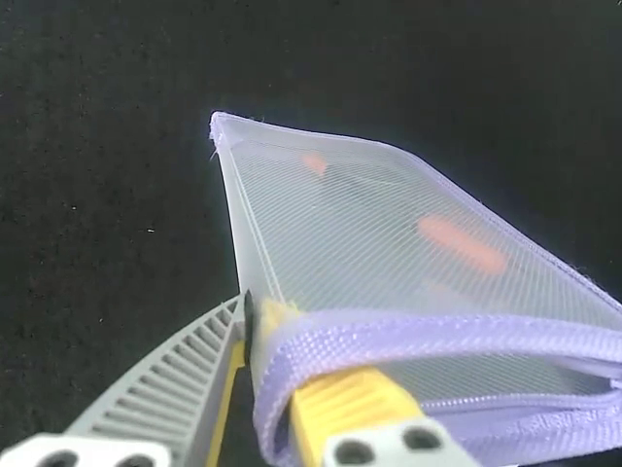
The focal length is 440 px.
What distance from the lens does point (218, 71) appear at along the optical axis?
0.903 feet

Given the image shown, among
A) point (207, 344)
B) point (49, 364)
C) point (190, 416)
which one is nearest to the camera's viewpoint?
point (190, 416)

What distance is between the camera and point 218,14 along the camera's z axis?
275 millimetres

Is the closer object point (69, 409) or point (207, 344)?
point (207, 344)

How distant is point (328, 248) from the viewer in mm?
191

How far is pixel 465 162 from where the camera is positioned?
0.297 m

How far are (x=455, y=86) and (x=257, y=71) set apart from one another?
132 mm

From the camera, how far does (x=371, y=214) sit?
230 mm

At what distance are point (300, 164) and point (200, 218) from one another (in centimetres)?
7.3

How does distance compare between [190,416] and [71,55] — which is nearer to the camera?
[190,416]

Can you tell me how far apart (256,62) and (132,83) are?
0.250 ft

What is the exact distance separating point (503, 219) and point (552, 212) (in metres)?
0.037

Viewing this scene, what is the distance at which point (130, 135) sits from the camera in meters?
0.267

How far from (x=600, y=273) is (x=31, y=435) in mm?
381

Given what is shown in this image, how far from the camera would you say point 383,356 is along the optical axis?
4.01 inches

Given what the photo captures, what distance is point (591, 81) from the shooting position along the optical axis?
1.017 ft

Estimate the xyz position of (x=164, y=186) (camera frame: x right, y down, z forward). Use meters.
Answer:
(-0.082, -0.025, 0.270)

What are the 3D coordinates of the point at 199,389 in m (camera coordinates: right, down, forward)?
(-0.021, 0.034, 0.093)

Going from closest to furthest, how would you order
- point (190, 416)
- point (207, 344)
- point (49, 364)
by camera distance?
point (190, 416) → point (207, 344) → point (49, 364)

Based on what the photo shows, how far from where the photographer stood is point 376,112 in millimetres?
289

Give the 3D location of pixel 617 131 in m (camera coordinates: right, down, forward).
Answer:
(0.226, -0.067, 0.312)

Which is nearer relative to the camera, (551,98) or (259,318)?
(259,318)
